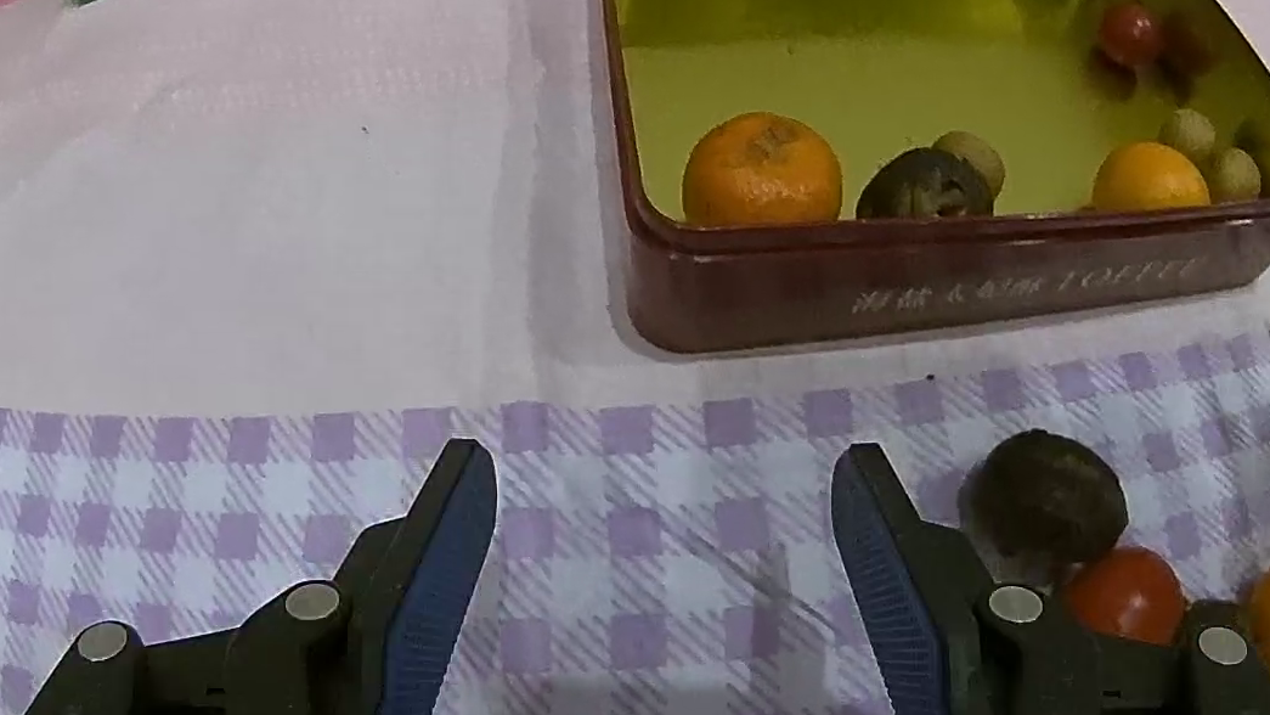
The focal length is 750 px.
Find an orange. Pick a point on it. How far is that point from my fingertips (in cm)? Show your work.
Where the fingertips would meet: pixel (658, 456), depth ≈ 13.1 cm
Orange: pixel (761, 165), depth ≈ 18.2 cm
Forward = object depth - fingertip depth = 18.2 - 13.1 = 5.1 cm
Right of the fingertips ≈ 2.5 cm
Down from the fingertips ≈ -5.8 cm
Total distance = √(forward² + right² + down²) = √(5.1² + 2.5² + (-5.8)²) = 8.1 cm
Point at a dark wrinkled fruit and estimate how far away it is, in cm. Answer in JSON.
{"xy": [923, 181], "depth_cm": 18.6}
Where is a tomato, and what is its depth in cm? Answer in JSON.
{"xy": [1125, 594], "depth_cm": 13.3}
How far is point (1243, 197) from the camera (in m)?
0.205
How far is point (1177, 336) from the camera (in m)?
0.197
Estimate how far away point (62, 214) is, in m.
0.206
